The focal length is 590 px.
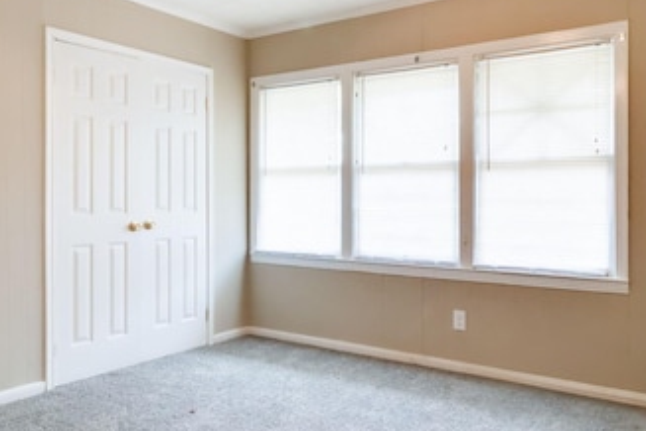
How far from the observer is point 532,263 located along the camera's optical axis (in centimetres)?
368

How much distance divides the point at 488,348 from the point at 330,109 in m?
2.04

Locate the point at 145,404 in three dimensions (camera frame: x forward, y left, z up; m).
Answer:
(3.33, 1.00, -1.06)

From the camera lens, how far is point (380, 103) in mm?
4269

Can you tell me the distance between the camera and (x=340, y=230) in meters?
4.45

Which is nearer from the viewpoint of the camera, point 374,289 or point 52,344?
point 52,344

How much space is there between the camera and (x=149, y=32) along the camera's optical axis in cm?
411

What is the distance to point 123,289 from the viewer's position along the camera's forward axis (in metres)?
3.98

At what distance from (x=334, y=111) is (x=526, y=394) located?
7.66 feet

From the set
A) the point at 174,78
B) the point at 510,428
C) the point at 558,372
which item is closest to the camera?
the point at 510,428

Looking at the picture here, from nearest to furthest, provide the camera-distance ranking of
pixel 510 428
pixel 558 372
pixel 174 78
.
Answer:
pixel 510 428, pixel 558 372, pixel 174 78

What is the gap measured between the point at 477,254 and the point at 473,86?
108cm

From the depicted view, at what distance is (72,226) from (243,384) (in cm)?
146

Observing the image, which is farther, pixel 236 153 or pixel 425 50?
pixel 236 153

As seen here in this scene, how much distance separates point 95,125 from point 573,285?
10.2ft

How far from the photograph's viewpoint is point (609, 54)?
341cm

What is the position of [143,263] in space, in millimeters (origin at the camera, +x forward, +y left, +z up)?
(4110, 1261, -335)

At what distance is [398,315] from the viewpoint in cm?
422

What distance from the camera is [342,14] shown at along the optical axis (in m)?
4.38

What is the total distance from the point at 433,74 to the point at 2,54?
8.73ft

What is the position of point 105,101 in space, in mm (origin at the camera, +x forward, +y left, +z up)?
(3823, 1428, 747)

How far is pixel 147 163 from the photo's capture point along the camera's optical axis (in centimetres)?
411

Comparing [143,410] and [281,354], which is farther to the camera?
[281,354]
